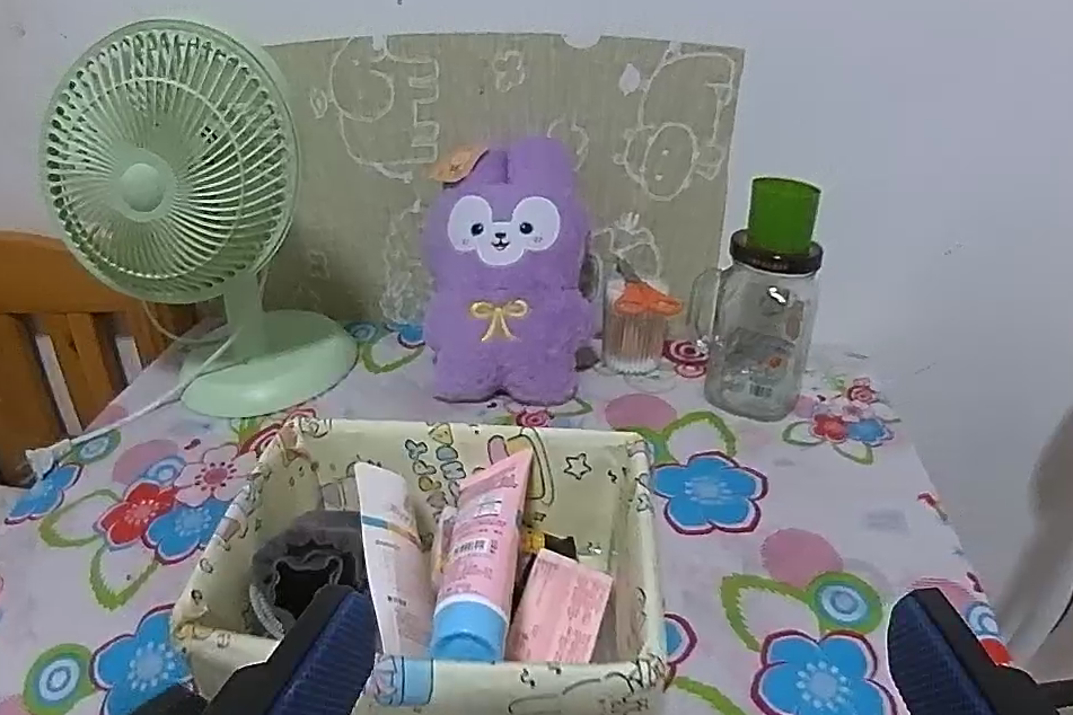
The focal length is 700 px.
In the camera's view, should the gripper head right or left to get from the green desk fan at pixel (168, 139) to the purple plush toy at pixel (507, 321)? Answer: right
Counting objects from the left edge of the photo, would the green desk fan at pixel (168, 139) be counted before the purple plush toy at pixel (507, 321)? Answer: yes
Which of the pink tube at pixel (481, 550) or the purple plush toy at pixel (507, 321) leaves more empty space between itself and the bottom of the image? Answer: the purple plush toy
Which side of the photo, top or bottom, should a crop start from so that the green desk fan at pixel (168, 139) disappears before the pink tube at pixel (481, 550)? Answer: top
